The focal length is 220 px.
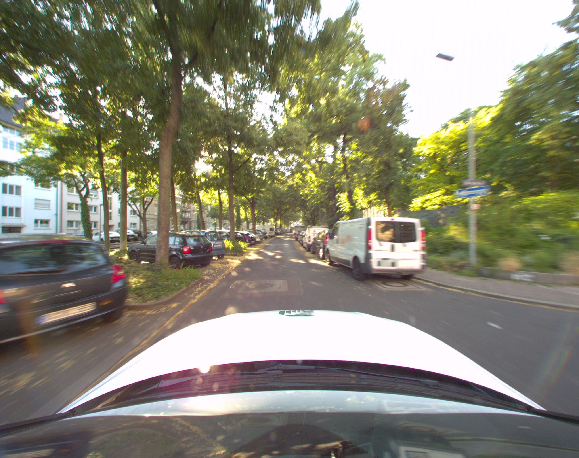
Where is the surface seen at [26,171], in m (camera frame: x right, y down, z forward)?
(-8.41, -1.73, 6.81)

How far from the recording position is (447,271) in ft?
25.0

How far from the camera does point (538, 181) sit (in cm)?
1449

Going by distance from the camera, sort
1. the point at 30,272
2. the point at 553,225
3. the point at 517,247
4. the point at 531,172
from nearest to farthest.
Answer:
the point at 30,272 → the point at 517,247 → the point at 553,225 → the point at 531,172

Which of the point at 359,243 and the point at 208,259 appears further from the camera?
the point at 208,259

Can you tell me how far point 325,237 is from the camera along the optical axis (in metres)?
11.5

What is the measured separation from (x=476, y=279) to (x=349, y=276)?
3754mm

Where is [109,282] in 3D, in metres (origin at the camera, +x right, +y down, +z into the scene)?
(-2.93, 0.86, 3.45)

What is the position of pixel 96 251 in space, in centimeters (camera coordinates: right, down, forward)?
(-315, 37, 347)

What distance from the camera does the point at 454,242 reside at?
8977 mm

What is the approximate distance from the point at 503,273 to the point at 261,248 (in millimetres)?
16739

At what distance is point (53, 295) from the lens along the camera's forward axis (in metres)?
2.80

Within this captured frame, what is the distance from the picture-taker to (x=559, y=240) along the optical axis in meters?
7.31

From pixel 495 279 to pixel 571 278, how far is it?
4.85 feet

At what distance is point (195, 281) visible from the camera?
6.27 metres

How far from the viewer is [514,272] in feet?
20.4

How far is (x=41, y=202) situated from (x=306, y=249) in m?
38.7

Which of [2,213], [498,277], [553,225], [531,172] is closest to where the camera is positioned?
[498,277]

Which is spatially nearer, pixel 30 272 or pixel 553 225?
pixel 30 272

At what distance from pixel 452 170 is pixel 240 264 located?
1470 inches

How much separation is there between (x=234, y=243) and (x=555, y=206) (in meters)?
17.1

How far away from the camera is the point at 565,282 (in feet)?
18.6

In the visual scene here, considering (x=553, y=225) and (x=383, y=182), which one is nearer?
(x=553, y=225)
